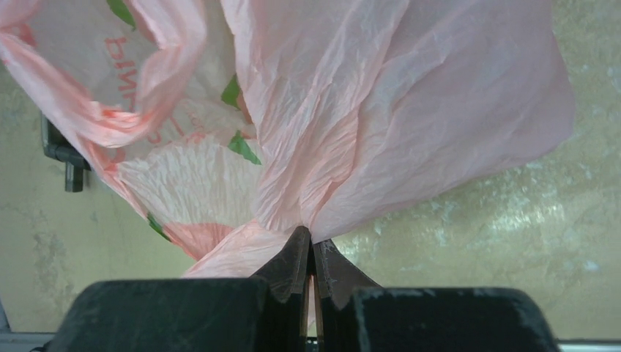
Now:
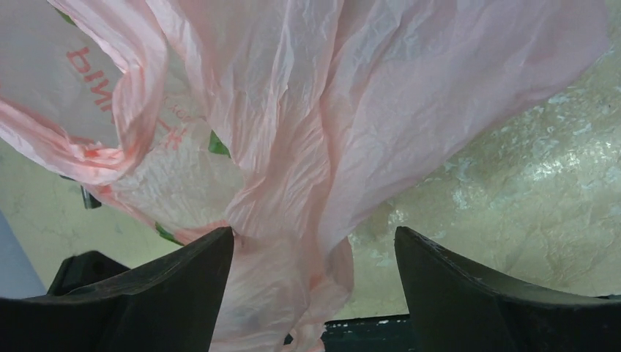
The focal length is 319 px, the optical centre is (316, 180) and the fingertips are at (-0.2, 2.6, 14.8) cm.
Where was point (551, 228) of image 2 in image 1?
[515, 274]
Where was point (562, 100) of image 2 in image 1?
[536, 166]
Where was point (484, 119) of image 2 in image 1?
[477, 169]
